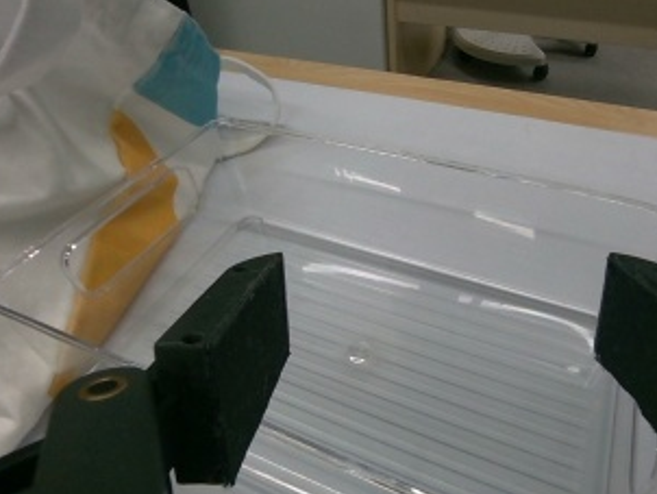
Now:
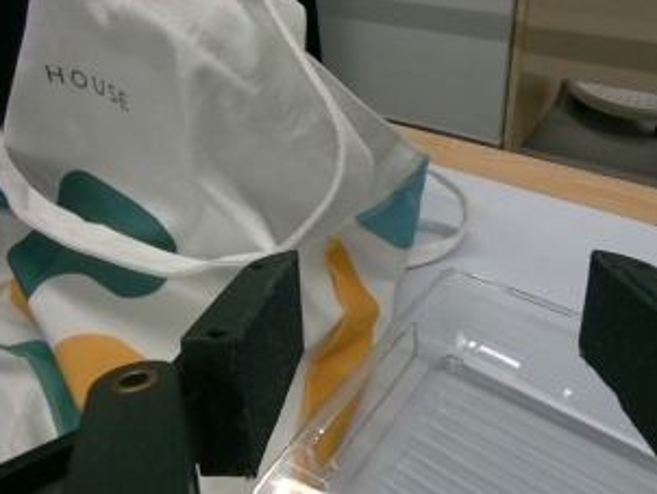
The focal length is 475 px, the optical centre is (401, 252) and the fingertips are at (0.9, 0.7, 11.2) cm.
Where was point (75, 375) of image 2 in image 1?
out of view
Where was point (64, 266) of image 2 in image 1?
out of view
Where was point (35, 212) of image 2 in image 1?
out of view
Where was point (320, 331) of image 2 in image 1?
[93, 181]
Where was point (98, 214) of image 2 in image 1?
out of view
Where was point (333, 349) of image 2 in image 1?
[127, 211]
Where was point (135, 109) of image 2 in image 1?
out of view
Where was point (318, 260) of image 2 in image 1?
[100, 129]
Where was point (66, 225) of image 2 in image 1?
out of view
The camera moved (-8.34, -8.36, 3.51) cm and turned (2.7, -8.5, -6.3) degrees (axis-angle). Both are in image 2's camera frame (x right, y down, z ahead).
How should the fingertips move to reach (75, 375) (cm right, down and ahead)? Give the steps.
In image 1: out of view, so can't triangulate
Estimated depth ≈ 22.5 cm
Right of the camera ≈ -15.7 cm
Down from the camera ≈ 5.9 cm
Offset = (right, down, depth) - fingertips = (-15.7, 5.9, 22.5) - (0.9, 0.7, 11.2) = (-16.6, 5.2, 11.3) cm
Would closing now pinch that exact spot? no
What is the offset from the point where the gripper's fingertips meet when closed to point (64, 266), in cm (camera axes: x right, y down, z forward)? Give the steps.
In image 1: out of view, so can't triangulate
Estimated depth ≈ 25.5 cm
Right of the camera ≈ -18.3 cm
Down from the camera ≈ 0.8 cm
Offset = (right, down, depth) - fingertips = (-18.3, 0.8, 25.5) - (0.9, 0.7, 11.2) = (-19.2, 0.1, 14.3) cm
Would closing now pinch that exact spot? no
